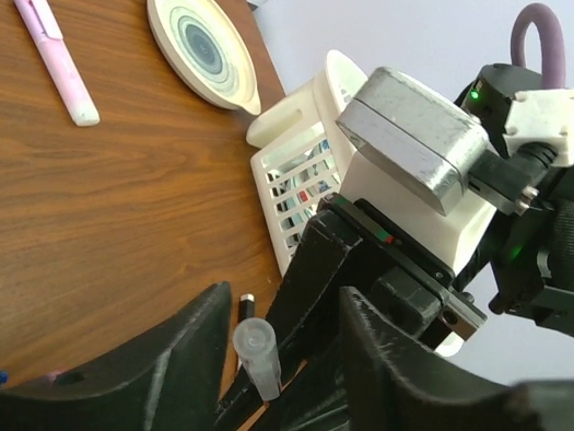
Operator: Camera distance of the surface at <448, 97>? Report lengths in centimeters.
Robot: The depth is 72.1 centimeters.
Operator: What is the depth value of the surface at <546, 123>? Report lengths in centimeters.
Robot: It's 15.9 centimeters away.
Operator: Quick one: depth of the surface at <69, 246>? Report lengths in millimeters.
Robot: About 324 millimeters.
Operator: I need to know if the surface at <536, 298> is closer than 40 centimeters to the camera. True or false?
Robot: true
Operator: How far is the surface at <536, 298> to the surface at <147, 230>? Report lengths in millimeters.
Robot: roughly 315 millimeters
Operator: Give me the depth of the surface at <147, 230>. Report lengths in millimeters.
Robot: About 393 millimeters.
